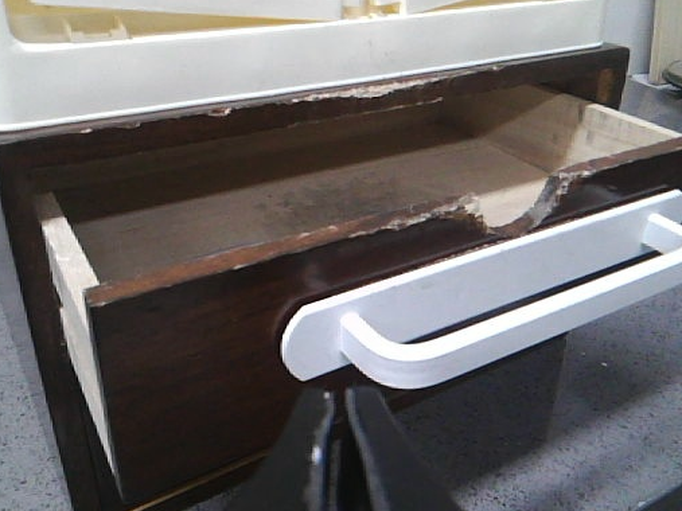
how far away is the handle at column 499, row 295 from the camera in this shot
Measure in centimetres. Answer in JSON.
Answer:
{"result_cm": 25.2}
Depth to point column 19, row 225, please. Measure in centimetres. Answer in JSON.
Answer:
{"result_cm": 23.5}
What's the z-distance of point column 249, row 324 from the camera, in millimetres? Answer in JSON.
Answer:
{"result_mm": 201}
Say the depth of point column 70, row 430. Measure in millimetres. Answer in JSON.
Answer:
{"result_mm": 263}
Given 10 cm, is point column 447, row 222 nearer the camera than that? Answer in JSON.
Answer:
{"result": false}
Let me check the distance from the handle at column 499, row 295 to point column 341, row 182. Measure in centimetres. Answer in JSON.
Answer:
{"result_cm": 18.0}
